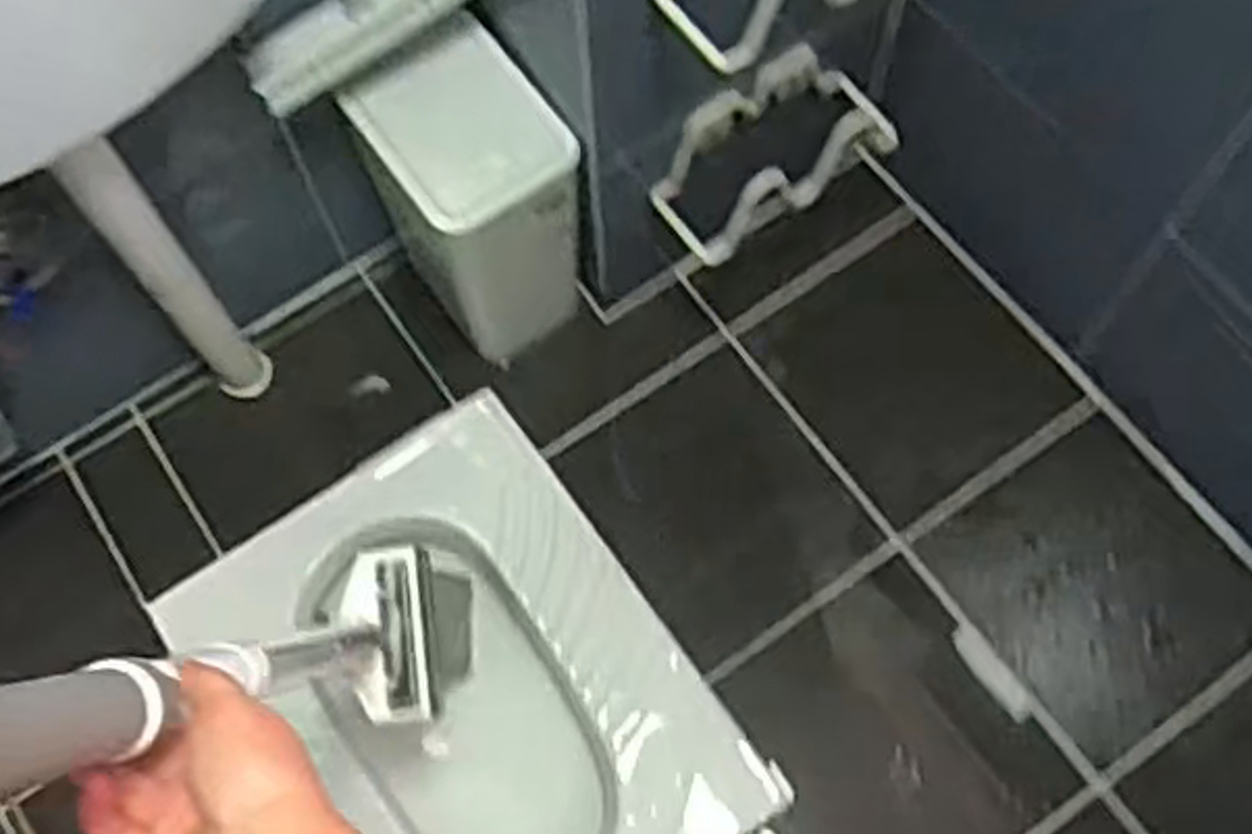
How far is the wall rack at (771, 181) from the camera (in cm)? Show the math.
Opposite edges: (659, 219), (858, 88)
Physical size ≈ 24.0 cm
Size in the image = √((858 - 659)² + (219 - 88)²) = 238 px
Focal length ≈ 1260 px
Depth = focal length × physical size / size in the image = 1260 × 24.0 / 238 = 127.1 cm
